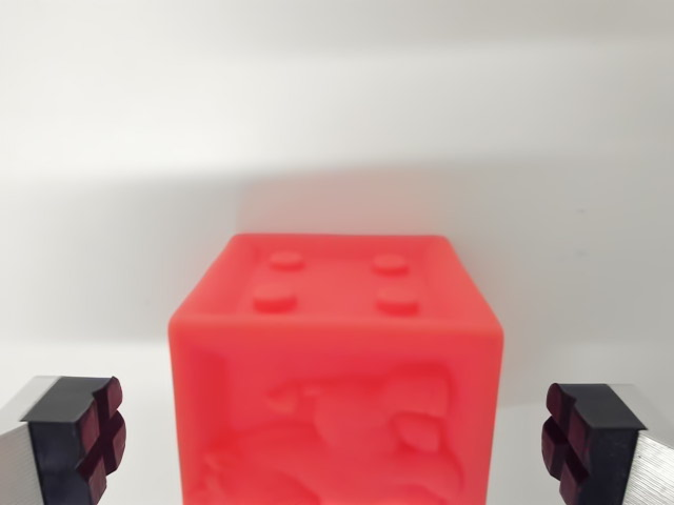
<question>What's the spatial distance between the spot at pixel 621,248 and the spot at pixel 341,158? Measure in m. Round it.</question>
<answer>0.07</answer>
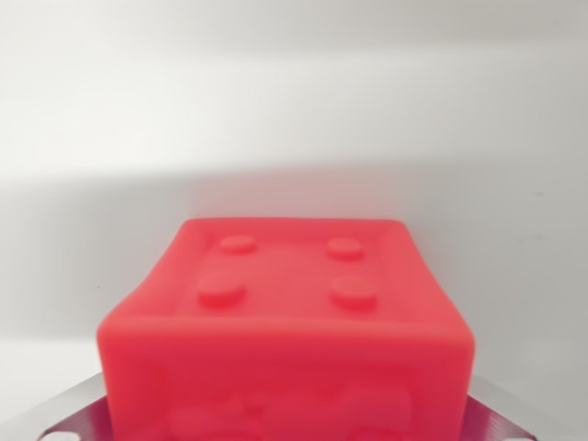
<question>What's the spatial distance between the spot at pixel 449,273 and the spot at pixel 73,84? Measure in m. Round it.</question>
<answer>0.10</answer>
